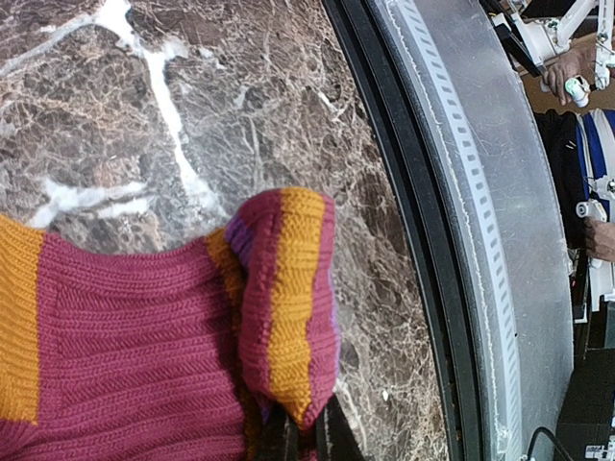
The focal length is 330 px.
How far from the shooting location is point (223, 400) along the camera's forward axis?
8.0 centimetres

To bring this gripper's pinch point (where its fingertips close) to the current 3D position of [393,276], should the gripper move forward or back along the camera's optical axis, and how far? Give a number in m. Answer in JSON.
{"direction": "forward", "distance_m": 0.052}

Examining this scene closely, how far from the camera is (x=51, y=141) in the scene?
71mm

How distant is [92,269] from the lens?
0.067 m

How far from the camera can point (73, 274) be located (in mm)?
64

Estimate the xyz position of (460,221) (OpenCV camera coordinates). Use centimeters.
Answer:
(10.1, -0.7, 19.0)

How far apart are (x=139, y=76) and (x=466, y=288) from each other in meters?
0.201

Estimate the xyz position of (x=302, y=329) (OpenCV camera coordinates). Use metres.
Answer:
(0.001, 0.023, 0.075)

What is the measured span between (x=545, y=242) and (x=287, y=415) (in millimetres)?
420

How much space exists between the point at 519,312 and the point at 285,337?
264 mm

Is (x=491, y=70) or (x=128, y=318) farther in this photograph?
(x=491, y=70)

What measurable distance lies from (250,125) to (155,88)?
0.036 m

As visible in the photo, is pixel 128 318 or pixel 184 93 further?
pixel 184 93

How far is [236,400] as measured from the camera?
0.082 meters

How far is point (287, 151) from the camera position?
12.0 cm

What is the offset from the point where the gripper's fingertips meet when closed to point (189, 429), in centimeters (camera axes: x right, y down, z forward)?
(-3.1, -0.2, -1.9)

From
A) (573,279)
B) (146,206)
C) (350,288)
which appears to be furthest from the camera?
(573,279)

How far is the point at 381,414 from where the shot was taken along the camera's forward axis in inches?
5.01

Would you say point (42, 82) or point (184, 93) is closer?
point (42, 82)

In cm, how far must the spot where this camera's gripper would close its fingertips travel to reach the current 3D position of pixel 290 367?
2.9

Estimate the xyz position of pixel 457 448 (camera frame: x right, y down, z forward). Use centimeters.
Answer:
(10.2, 14.0, 16.4)

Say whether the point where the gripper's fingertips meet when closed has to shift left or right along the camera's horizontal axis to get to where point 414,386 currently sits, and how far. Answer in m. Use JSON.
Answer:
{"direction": "right", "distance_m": 0.054}

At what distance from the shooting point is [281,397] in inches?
2.90

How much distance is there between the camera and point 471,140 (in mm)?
225

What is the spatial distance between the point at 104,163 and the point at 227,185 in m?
0.039

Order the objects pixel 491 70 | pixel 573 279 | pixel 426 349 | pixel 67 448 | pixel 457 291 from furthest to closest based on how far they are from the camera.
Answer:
pixel 573 279 → pixel 491 70 → pixel 457 291 → pixel 426 349 → pixel 67 448

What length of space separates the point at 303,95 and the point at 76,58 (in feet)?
0.291
